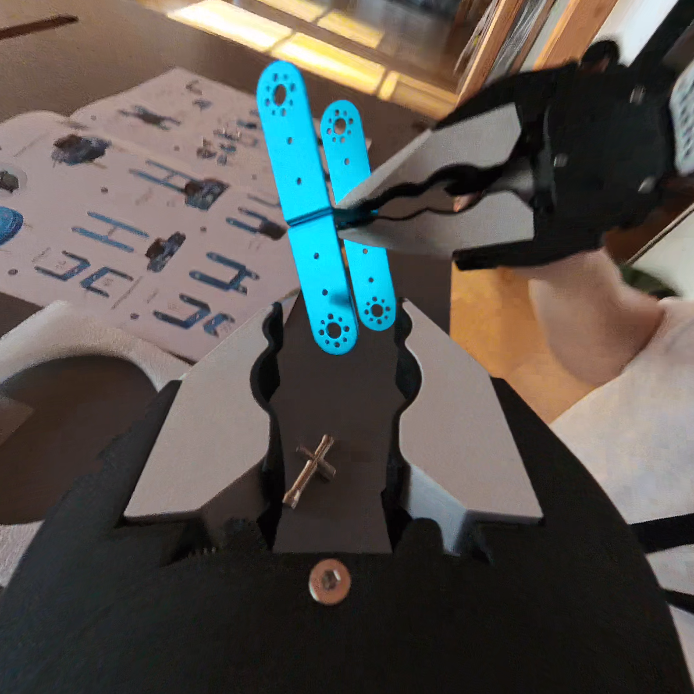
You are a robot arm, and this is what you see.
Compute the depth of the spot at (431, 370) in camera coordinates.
~9.6 cm
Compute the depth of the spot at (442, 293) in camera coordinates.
~33.9 cm
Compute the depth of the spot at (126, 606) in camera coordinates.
~4.9 cm
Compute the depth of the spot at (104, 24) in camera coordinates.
~49.4 cm
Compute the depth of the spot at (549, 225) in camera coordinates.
~17.3 cm
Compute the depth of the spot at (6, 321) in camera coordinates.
~21.2 cm
